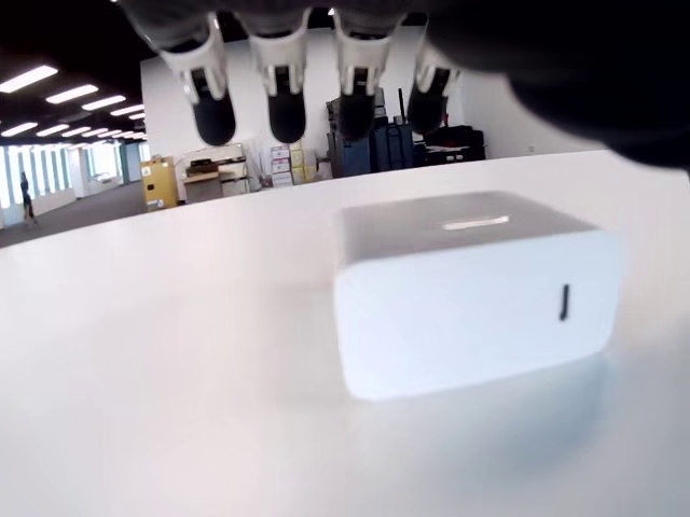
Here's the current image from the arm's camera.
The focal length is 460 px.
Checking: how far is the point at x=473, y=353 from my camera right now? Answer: 86 millimetres.
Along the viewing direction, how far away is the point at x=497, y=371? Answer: 87 millimetres.
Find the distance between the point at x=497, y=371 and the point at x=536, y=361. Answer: 9 millimetres.
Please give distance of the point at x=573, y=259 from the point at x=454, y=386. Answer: 35 millimetres.
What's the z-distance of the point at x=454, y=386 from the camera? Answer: 88 millimetres.
